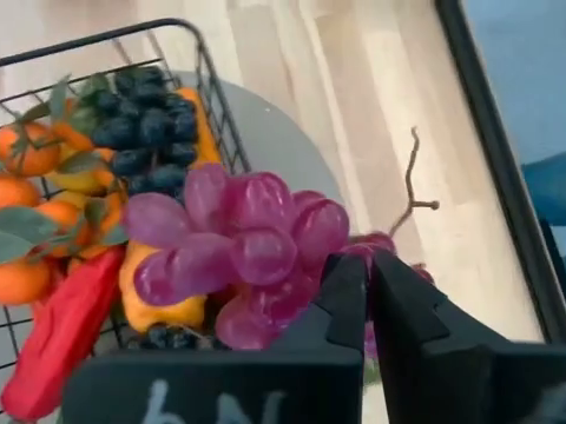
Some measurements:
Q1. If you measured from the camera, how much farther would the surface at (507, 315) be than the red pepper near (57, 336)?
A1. 3.9 inches

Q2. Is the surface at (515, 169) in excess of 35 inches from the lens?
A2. no

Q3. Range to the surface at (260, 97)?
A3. 16.1 inches

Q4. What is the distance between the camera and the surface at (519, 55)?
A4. 51.8 inches

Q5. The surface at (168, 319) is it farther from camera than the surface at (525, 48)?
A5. no

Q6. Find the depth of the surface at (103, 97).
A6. 11.5 inches

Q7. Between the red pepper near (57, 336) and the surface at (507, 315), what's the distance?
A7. 16.0 inches

